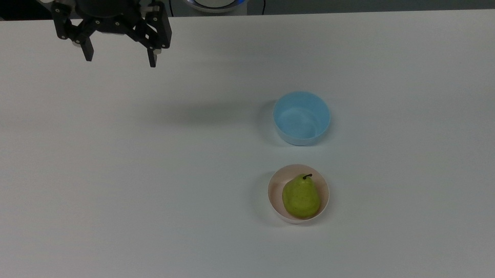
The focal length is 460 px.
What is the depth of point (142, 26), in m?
0.623
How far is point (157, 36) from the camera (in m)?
0.617
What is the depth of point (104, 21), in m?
0.599
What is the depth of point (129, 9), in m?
0.582
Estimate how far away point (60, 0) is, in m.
0.586
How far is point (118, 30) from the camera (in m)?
0.601
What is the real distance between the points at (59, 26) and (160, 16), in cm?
14.0
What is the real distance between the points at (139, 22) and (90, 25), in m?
0.065
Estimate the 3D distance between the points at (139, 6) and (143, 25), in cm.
3.4
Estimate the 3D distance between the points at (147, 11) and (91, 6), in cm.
7.3
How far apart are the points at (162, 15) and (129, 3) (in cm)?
5.0
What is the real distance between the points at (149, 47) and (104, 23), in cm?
6.6
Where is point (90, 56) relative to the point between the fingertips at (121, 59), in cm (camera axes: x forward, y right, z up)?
-0.8, -4.4, 0.2
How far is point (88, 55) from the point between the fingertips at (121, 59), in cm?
4.6
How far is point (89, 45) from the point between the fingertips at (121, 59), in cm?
4.7
